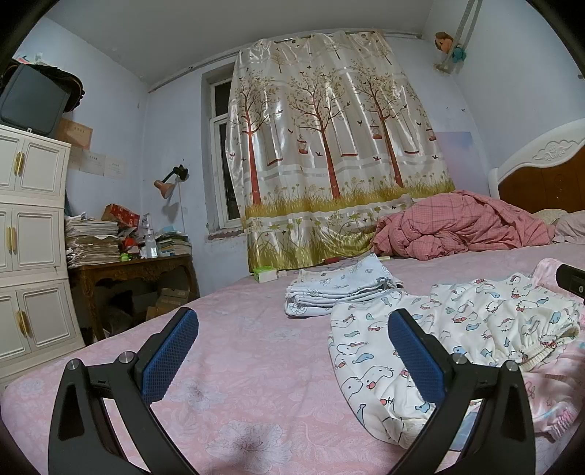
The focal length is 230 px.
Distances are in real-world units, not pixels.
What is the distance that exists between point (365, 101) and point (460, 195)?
86.3 cm

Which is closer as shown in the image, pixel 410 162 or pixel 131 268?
pixel 131 268

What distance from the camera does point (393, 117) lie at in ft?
4.291

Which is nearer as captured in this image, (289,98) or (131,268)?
(131,268)

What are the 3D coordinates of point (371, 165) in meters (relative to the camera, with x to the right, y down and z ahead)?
(0.492, -0.483, 1.267)

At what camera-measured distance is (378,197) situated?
1287 mm

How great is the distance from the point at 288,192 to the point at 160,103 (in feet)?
5.744

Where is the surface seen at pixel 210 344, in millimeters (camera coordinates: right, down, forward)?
(-158, 198, 386)

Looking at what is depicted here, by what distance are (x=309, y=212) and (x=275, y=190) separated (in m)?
0.242

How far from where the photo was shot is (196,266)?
5.102ft

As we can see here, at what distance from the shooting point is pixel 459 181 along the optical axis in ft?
4.065

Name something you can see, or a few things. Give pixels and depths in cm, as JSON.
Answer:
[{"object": "pink floral bedsheet", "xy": [238, 384], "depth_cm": 24.7}, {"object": "cluttered wooden desk", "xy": [135, 267], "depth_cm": 96.3}]

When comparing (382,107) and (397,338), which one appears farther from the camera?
(382,107)

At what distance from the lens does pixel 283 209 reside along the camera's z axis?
129.4 cm

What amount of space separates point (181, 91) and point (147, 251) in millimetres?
1601

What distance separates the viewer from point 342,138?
1324 mm

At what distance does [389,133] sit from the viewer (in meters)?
1.303

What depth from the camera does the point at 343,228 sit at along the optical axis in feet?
4.374
